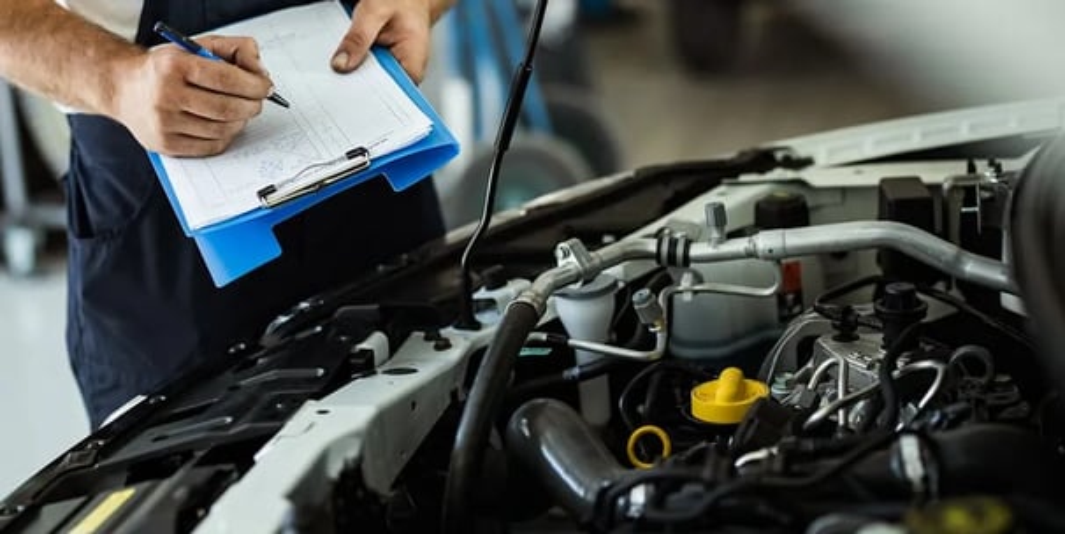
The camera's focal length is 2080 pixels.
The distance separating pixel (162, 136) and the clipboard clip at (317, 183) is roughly 0.14 meters.
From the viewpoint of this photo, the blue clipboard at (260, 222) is 1.71 meters away.
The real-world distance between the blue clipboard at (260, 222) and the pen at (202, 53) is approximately 0.15 meters.
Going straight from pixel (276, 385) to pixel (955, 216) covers 0.60 meters.
